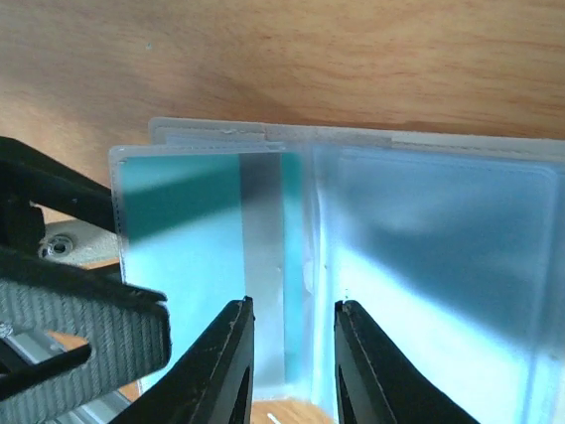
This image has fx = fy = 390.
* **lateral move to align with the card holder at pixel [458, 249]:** Right: 4 cm
